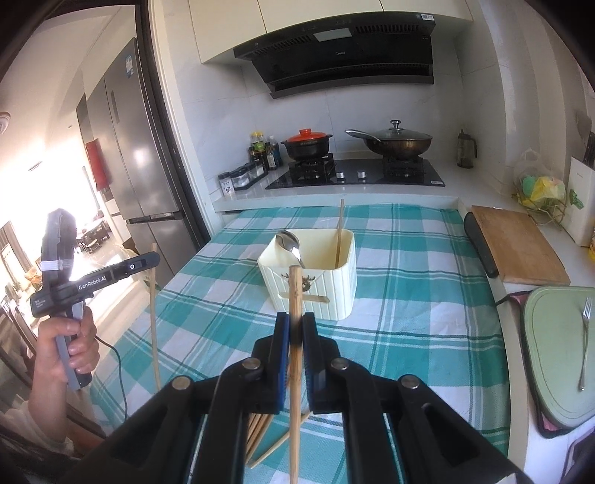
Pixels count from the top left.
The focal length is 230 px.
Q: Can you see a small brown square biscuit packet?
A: no
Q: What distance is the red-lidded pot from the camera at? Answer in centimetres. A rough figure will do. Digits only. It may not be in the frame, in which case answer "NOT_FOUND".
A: 94
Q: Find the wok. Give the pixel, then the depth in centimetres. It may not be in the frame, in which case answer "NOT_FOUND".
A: (394, 143), 75 cm
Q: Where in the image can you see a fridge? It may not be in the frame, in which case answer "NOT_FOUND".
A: (141, 149)
